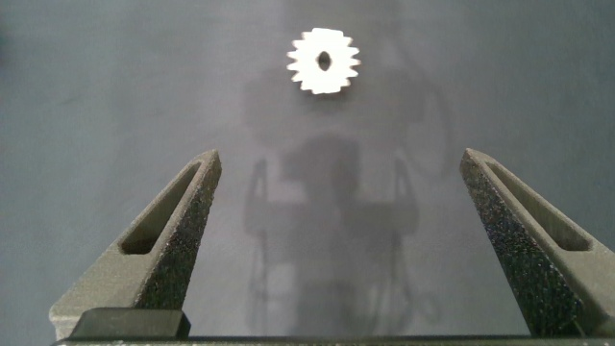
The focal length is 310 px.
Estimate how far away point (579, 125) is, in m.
0.234
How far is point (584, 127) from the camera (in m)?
0.235
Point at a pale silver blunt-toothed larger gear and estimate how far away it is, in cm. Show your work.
Pixel: (328, 41)
Edge pixels: (323, 29), (323, 92)
Size in the image = 92 − 29 = 63 px
Physical size ≈ 4.0 cm
Distance = focal length × physical size ÷ size in the image = 310 × 4.0 ÷ 63 = 19.7 cm
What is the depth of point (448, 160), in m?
0.236
